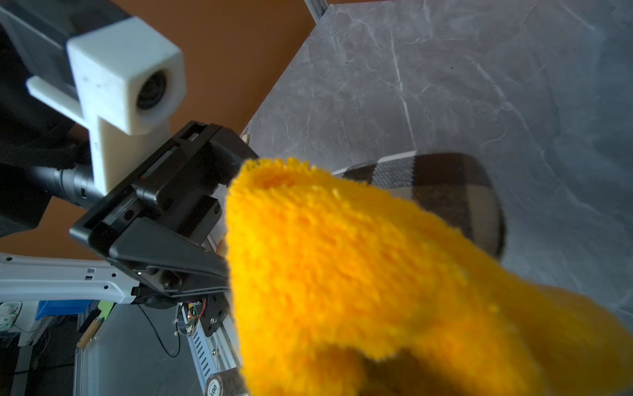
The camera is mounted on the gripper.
which nearer pixel (108, 378) vs pixel (501, 95) = pixel (501, 95)
pixel (134, 378)-pixel (124, 75) closer to camera = pixel (124, 75)
Euclidean pixel (124, 75)–pixel (134, 378) = 742 mm
distance camera to pixel (305, 54) = 650 mm
pixel (262, 62) camera distance = 675 mm
depth to pixel (149, 317) = 590 mm
pixel (149, 317) / pixel (262, 62) distance = 740 mm
Euclidean distance pixel (108, 378) to pixel (501, 95) = 1047 mm
